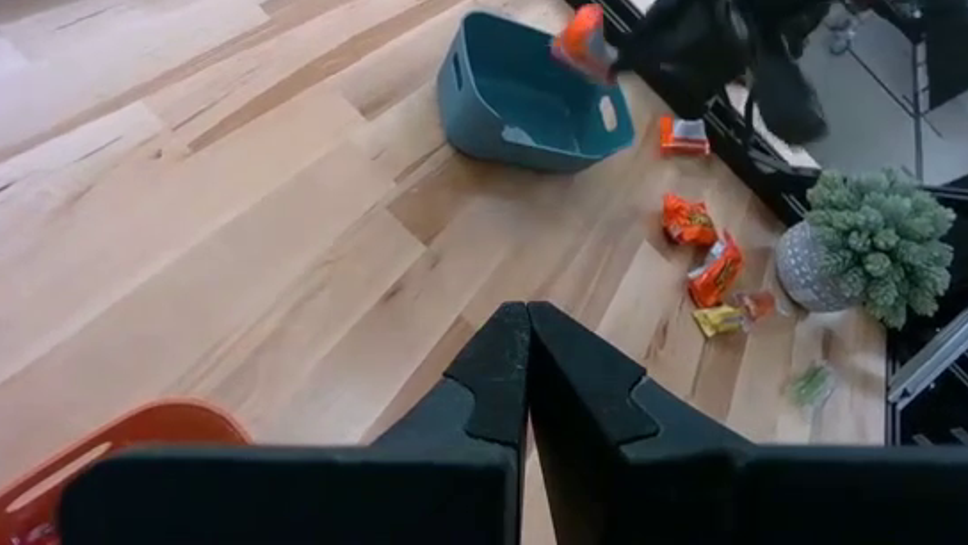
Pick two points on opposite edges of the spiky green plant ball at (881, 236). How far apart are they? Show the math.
Actual span ≈ 11.5 cm
Edge pixels: (842, 290), (919, 187)
Span in pixels = √((919 − 842)² + (290 − 187)²) = 129 px
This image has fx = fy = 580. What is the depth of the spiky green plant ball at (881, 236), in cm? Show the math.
Depth = focal length × actual span ÷ span in pixels = 580 × 11.5 ÷ 129 = 51.7 cm
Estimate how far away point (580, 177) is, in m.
0.50
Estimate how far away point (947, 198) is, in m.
0.56
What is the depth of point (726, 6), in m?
0.31
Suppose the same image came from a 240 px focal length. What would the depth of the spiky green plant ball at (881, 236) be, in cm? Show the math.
Depth = focal length × actual span ÷ span in pixels = 240 × 11.5 ÷ 129 = 21.4 cm
